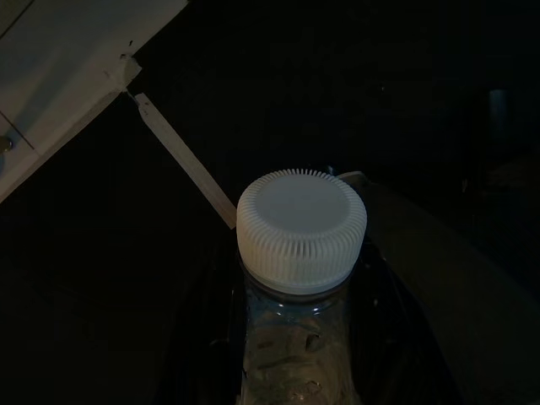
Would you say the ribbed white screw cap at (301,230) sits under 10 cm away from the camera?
Yes
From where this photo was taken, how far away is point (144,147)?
It's about 57 cm away.
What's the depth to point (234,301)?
7 cm from the camera.
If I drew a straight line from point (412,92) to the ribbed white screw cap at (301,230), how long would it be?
Best guess: 56 cm.
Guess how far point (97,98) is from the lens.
54 cm or so.
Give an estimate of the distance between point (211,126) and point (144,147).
About 12 cm apart.
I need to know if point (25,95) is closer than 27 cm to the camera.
No
